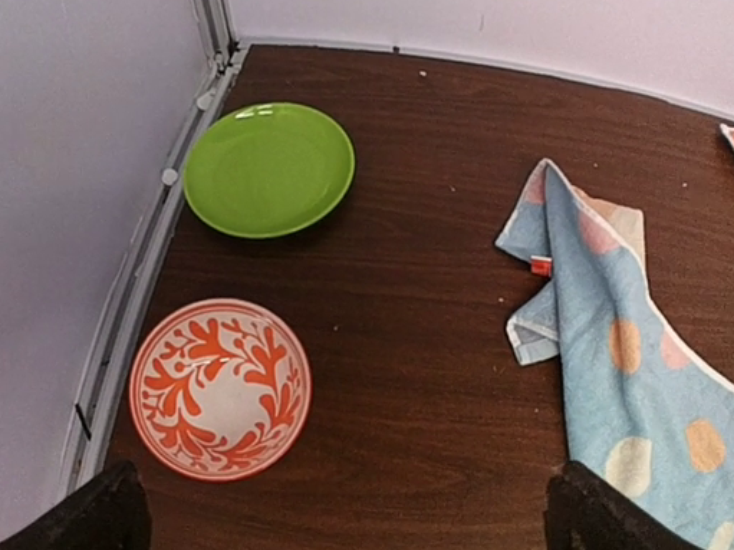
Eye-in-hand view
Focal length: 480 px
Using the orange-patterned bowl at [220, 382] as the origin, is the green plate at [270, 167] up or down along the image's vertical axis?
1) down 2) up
2
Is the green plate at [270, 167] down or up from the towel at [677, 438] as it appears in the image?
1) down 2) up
2
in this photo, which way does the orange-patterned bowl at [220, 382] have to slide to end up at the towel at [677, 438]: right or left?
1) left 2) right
2
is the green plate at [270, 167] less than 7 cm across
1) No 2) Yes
1
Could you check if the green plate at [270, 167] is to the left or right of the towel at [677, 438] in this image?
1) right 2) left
2
